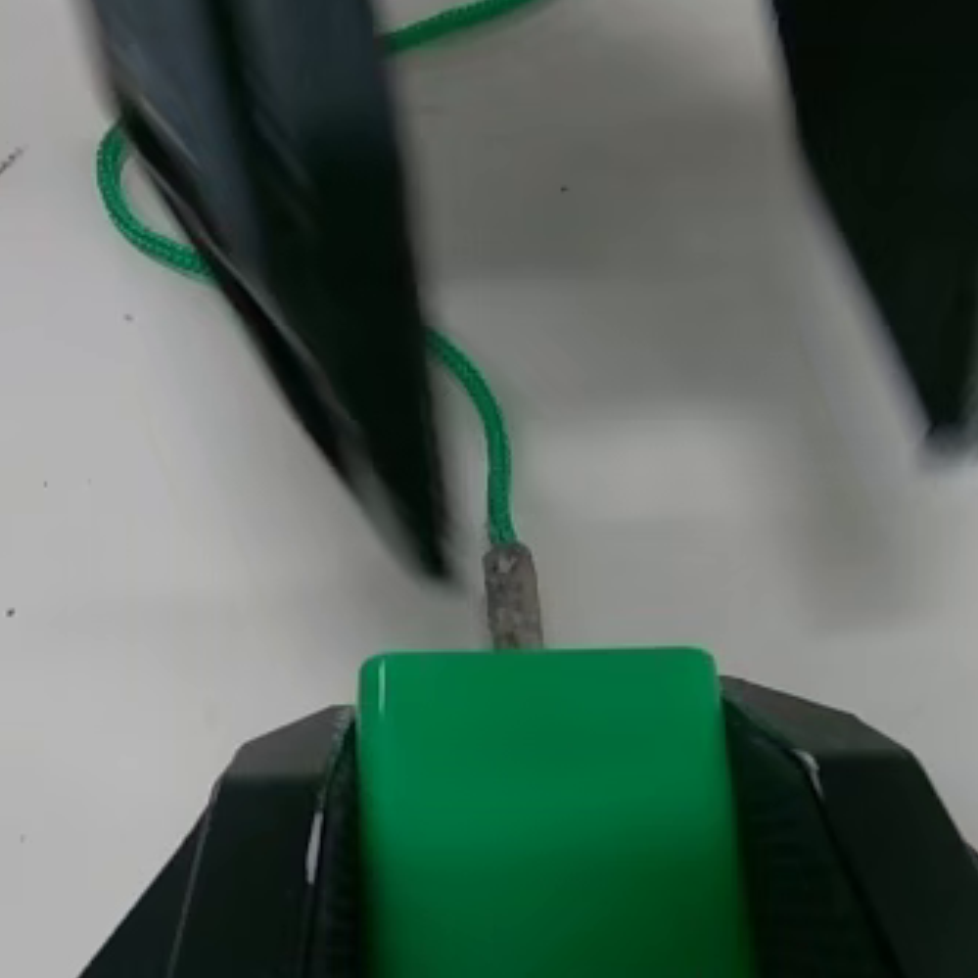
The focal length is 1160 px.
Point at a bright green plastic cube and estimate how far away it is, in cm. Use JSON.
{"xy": [547, 788], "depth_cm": 8.2}
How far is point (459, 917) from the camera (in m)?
0.079
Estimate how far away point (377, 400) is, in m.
0.077
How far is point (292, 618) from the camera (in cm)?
11.9
